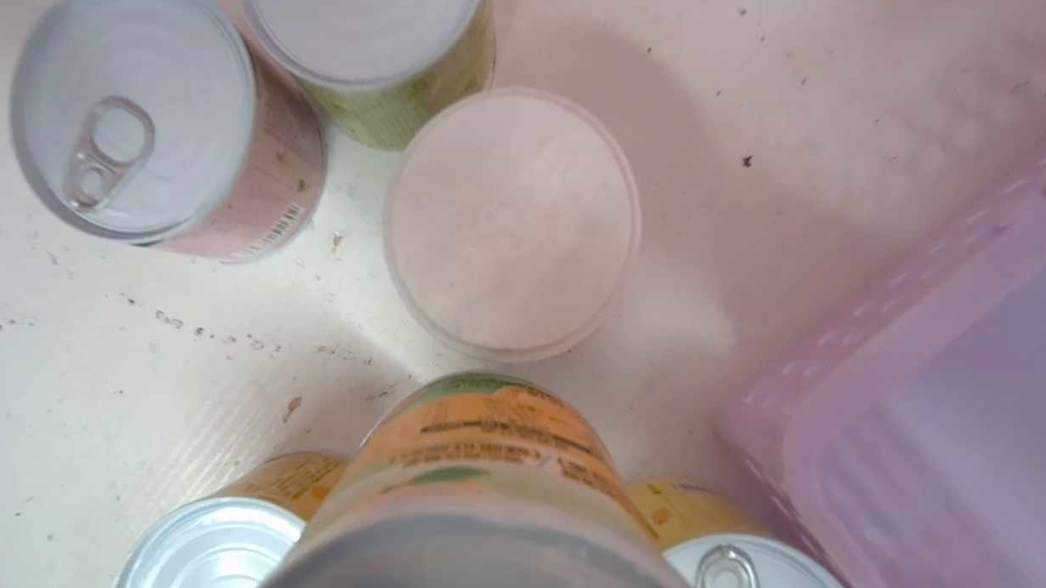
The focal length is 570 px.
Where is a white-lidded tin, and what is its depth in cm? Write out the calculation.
Position in the image: (166, 139)
Edges: (66, 221), (247, 51)
Size in pixels = sqrt((247 - 66)^2 + (221 - 51)^2) = 248 px
Real size ≈ 7.2 cm
Distance = focal length * real size / size in pixels = 570 * 7.2 / 248 = 16.5 cm
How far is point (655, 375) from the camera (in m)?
0.22
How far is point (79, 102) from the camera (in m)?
0.17
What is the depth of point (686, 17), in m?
0.22
